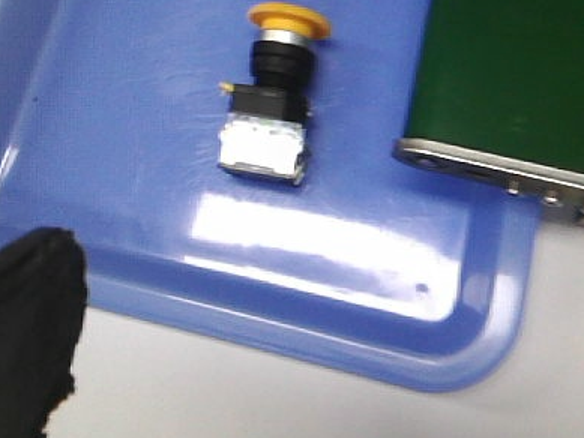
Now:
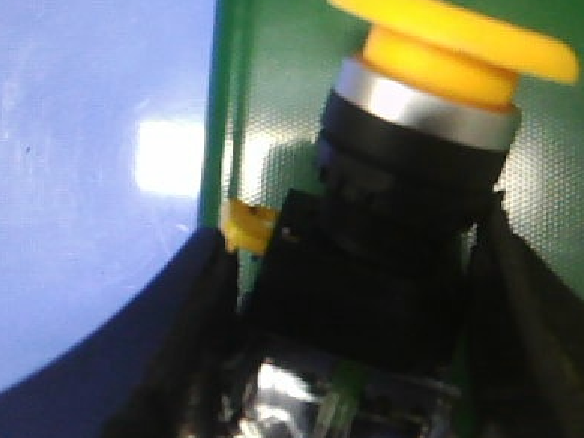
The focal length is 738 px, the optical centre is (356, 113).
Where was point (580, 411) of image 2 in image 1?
on the gripper
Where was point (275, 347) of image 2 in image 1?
on the gripper
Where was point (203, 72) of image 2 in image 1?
out of view
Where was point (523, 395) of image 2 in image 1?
on the gripper
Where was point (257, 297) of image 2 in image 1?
on the gripper
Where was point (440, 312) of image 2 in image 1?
on the gripper
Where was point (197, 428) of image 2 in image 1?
on the gripper
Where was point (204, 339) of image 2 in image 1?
on the gripper
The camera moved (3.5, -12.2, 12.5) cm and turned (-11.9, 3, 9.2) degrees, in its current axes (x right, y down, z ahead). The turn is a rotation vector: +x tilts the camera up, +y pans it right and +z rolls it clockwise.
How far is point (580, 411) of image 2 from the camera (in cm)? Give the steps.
Match in image 1: it moves with the camera, so can't triangulate
Depth by eye ≈ 6.6 cm
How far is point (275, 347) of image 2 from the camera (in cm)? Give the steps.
Match in image 1: it moves with the camera, so can't triangulate
Depth by eye ≈ 7.8 cm
